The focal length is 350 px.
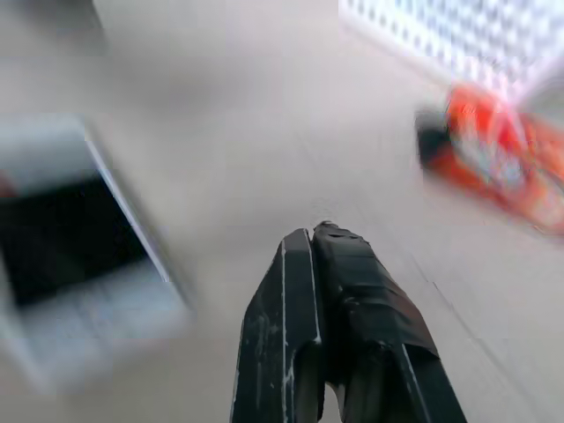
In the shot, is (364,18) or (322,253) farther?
(364,18)

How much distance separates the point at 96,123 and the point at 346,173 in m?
0.129

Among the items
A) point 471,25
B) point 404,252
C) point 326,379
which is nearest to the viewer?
point 326,379

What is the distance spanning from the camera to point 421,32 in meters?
0.272

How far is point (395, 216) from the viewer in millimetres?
176

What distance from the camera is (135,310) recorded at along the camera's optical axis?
0.413ft

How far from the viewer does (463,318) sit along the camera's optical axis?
5.86 inches

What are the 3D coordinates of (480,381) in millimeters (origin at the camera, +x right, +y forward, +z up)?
(79, 134, -66)

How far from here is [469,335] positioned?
14.5 centimetres

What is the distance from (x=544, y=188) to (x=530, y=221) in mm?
20

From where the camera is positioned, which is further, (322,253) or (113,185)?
(113,185)

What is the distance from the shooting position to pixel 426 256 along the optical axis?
16.5cm

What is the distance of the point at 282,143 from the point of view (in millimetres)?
189

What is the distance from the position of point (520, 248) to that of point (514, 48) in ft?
0.462

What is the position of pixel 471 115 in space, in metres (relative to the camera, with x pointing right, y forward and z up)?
(0.118, 0.209, 0.059)

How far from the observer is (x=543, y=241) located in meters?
0.187

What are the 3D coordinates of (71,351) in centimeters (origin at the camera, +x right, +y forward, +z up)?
(-6.8, 11.3, -4.6)

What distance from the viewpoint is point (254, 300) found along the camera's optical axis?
0.226ft

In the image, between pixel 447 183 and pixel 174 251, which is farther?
pixel 447 183

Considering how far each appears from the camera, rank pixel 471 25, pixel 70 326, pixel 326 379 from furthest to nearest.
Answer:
pixel 471 25 > pixel 70 326 > pixel 326 379

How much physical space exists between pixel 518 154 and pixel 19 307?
25.1 cm

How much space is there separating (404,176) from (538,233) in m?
0.079

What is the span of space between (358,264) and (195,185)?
0.108 meters
